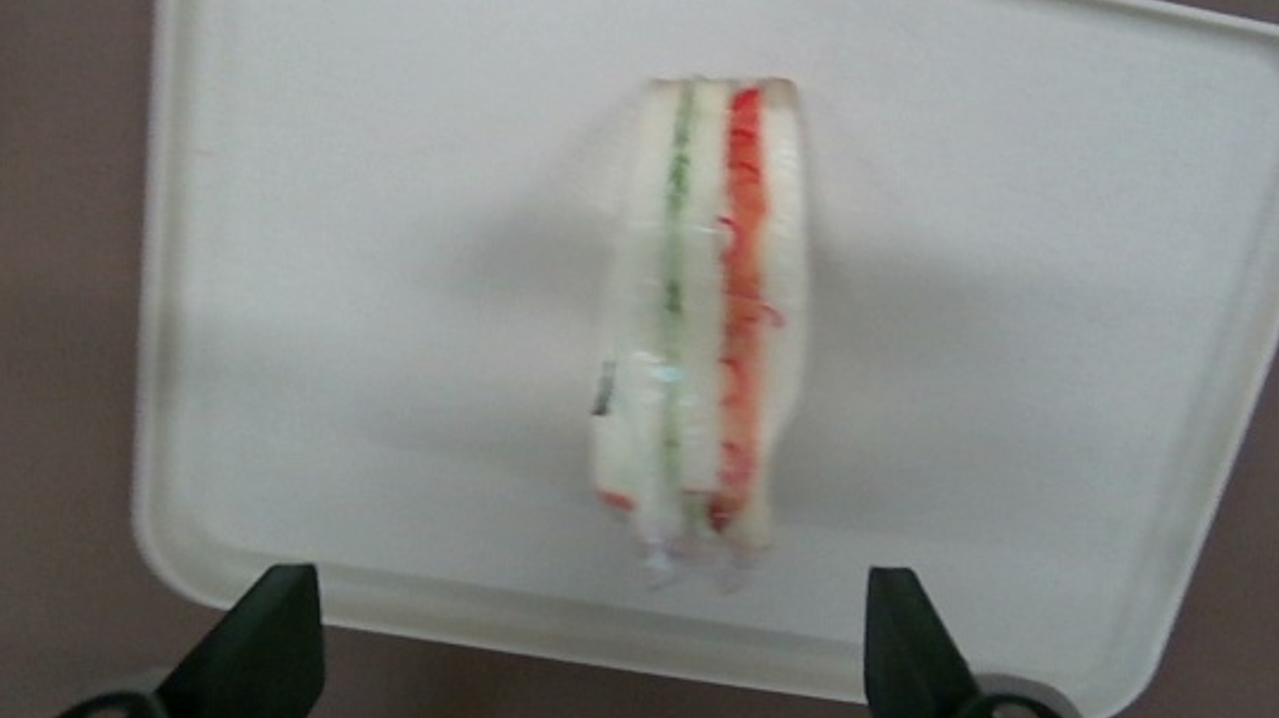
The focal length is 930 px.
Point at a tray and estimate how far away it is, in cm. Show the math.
Position in the image: (1046, 177)
Opposite edges: (146, 192), (1250, 417)
Apparent size = √((1250 − 146)² + (417 − 192)²) = 1127 px
Physical size ≈ 38.7 cm
Depth = focal length × physical size / apparent size = 930 × 38.7 / 1127 = 31.9 cm
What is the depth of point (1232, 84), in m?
0.303
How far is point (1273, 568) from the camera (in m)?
0.350
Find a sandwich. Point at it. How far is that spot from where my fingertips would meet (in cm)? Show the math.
Where the fingertips would meet: at (601, 580), depth ≈ 16.3 cm
Sandwich: at (700, 325), depth ≈ 24.9 cm
Ahead = object depth − fingertip depth = 24.9 − 16.3 = 8.6 cm
Right of the fingertips ≈ 2.0 cm
Down from the fingertips ≈ -4.1 cm
Total distance = √(ahead² + right² + down²) = √(8.6² + 2.0² + (-4.1)²) = 9.7 cm
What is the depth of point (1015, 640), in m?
0.354
